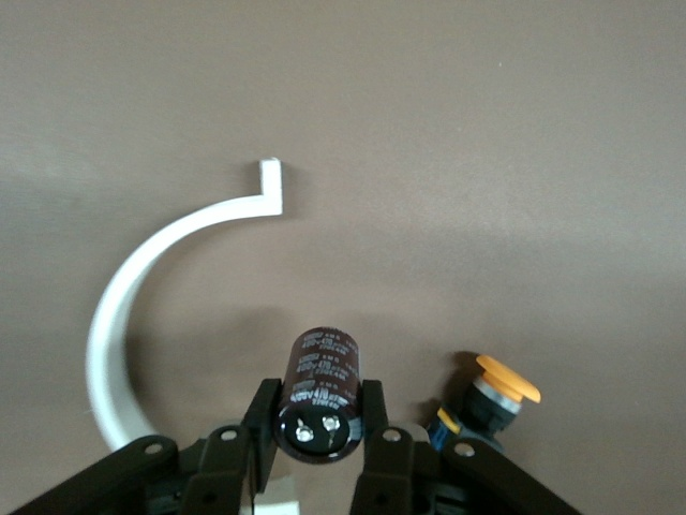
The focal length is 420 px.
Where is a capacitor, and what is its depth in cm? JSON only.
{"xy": [317, 426], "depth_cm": 13.3}
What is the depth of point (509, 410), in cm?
21.7
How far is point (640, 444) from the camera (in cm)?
27.7
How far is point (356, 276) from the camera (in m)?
0.225
